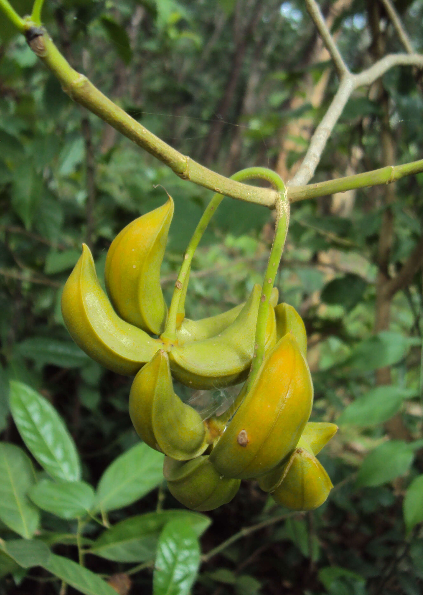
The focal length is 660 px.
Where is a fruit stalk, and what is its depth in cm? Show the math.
Location: (270, 275)
Edges: (248, 389), (282, 182)
Size in pixels = sqrt((282 - 248)**2 + (389 - 182)**2) = 210 px
True size ~ 7.3 cm
Depth = focal length * true size / size in pixels = 660 * 7.3 / 210 = 22.9 cm
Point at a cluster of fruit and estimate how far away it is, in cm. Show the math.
Location: (202, 364)
Edges: (86, 247), (316, 504)
Size in pixels = sqrt((316 - 86)**2 + (504 - 247)**2) = 345 px
True size ~ 12.5 cm
Depth = focal length * true size / size in pixels = 660 * 12.5 / 345 = 23.9 cm
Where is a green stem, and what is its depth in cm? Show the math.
Location: (133, 126)
Edges: (0, 5), (274, 205)
Size in pixels = sqrt((274 - 0)**2 + (205 - 5)**2) = 339 px
True size ~ 10.0 cm
Depth = focal length * true size / size in pixels = 660 * 10.0 / 339 = 19.5 cm
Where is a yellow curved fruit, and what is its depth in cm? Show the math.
Location: (267, 415)
Edges: (236, 477), (300, 351)
Size in pixels = sqrt((300 - 236)**2 + (477 - 351)**2) = 141 px
True size ~ 4.6 cm
Depth = focal length * true size / size in pixels = 660 * 4.6 / 141 = 21.5 cm
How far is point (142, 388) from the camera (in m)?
0.23
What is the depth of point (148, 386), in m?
0.23
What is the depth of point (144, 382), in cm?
22.7
